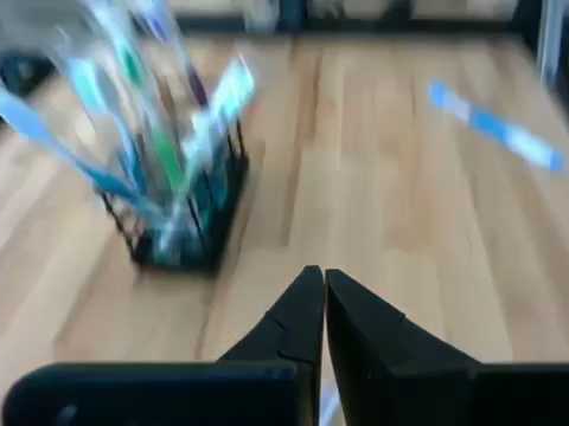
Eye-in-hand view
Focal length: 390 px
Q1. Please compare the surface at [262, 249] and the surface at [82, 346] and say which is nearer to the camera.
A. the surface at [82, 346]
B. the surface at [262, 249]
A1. A

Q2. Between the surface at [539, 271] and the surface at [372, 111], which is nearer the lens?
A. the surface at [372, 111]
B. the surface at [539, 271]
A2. B

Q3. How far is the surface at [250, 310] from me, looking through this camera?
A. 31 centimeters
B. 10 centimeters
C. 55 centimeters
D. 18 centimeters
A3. A

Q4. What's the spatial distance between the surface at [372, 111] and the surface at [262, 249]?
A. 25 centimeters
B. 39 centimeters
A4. A

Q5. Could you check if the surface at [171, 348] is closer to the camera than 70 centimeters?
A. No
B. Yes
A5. B

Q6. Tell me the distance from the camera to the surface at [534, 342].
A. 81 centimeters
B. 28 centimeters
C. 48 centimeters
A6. B

